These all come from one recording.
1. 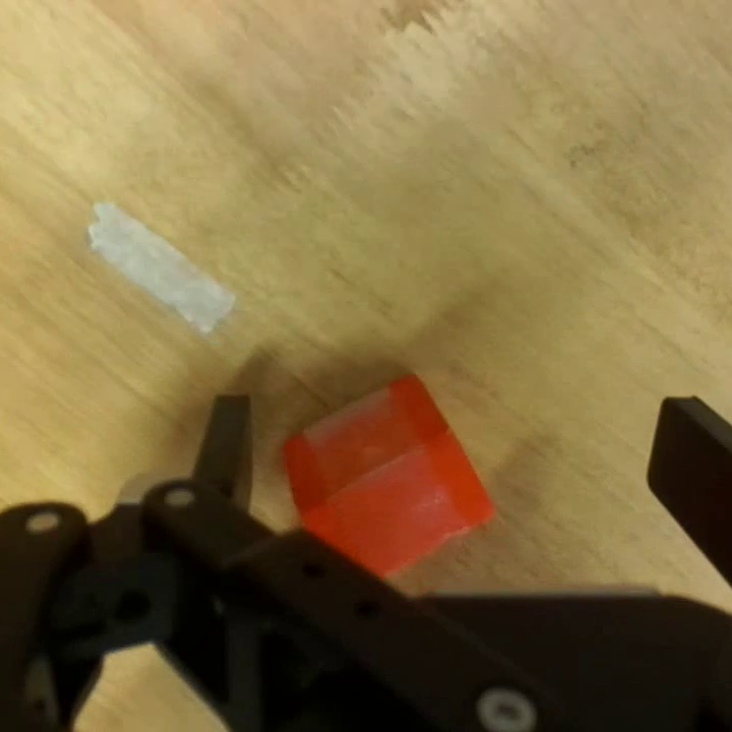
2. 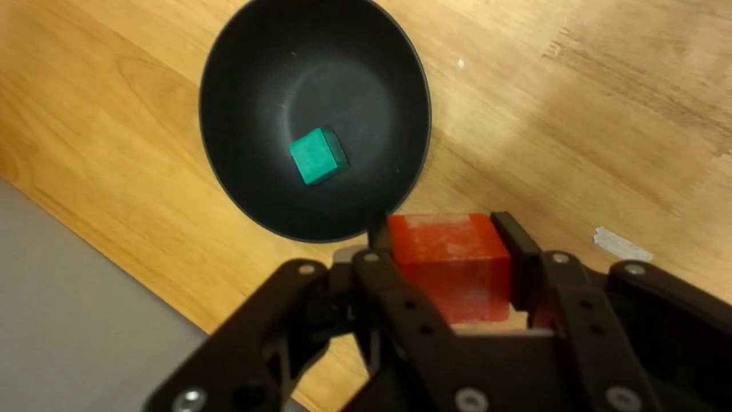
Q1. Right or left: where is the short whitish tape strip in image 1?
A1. left

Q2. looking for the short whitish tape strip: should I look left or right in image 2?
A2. right

